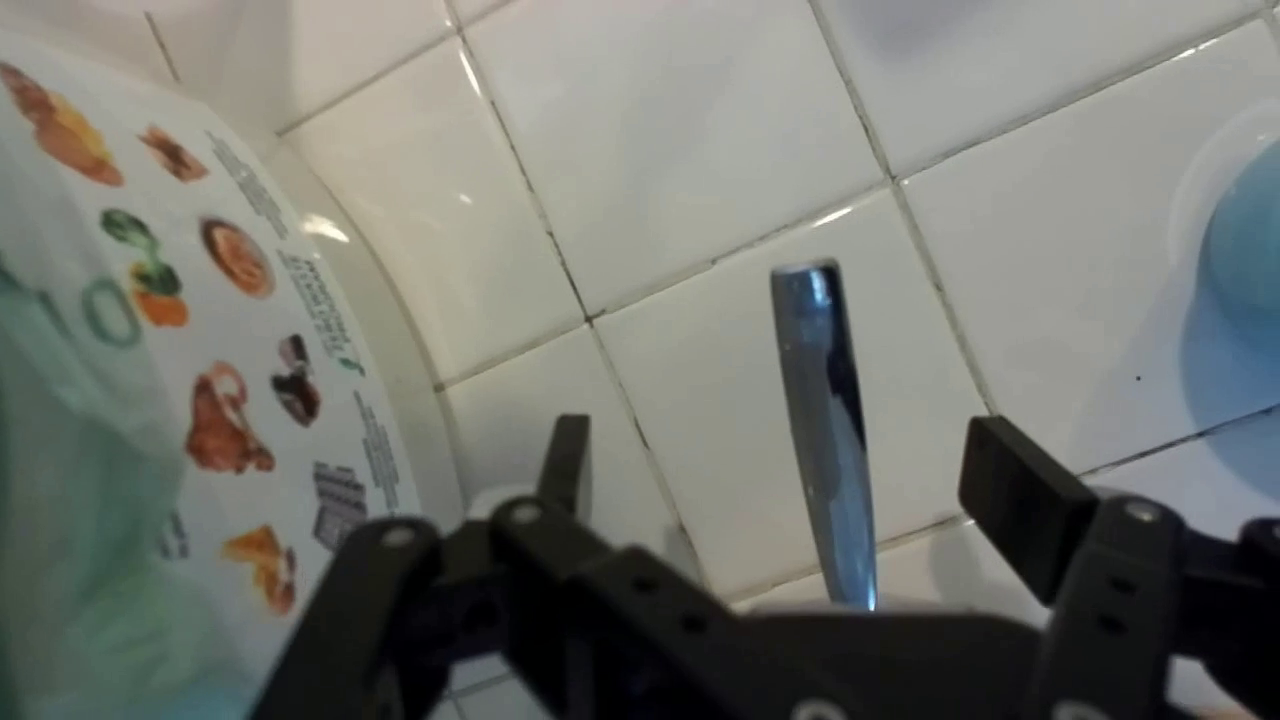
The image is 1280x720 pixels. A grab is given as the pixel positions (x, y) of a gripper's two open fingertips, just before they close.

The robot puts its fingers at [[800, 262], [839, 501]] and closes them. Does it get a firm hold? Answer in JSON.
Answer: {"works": false, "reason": "slips"}

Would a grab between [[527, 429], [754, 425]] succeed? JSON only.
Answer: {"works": false, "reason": "misses"}

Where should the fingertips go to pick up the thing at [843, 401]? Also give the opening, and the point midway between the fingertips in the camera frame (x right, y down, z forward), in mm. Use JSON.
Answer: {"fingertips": [[751, 439], [906, 416]], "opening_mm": 39, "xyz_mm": [47, 17, 188]}

